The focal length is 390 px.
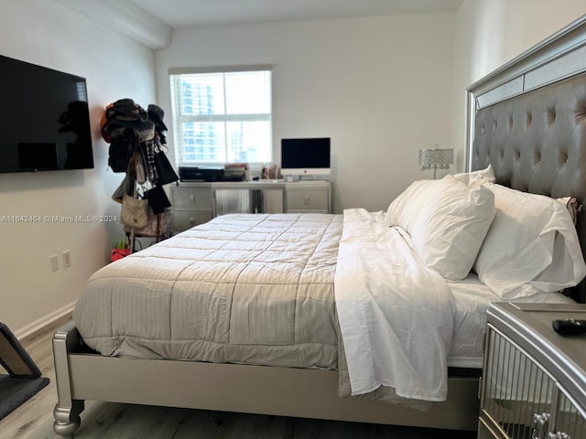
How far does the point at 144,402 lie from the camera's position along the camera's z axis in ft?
5.37

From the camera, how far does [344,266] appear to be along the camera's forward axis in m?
1.63

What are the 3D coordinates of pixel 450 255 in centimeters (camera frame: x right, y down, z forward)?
(62, 14, 154)

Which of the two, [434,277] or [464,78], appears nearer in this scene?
[434,277]

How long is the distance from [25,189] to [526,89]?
3085 mm

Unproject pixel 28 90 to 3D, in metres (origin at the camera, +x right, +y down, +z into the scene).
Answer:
(-1.75, -0.86, 2.57)

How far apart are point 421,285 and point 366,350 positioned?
31cm

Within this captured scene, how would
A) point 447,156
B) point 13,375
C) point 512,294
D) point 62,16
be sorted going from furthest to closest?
point 447,156 → point 62,16 → point 13,375 → point 512,294

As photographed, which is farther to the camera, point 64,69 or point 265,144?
point 265,144

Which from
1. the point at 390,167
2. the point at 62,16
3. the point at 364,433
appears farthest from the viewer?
the point at 390,167

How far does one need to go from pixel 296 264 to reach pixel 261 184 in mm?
2394

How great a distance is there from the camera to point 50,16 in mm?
2885

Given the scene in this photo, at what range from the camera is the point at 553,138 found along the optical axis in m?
1.61

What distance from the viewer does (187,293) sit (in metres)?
1.55

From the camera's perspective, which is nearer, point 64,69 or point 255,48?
point 64,69

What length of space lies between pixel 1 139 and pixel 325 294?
7.38ft

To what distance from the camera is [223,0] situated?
138 inches

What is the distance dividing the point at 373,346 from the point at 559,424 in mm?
585

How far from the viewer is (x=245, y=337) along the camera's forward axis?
149 centimetres

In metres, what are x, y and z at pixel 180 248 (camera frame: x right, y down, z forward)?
(-0.59, 0.15, 2.06)

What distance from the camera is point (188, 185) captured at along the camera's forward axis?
416cm

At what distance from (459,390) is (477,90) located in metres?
2.11

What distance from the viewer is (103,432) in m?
1.69
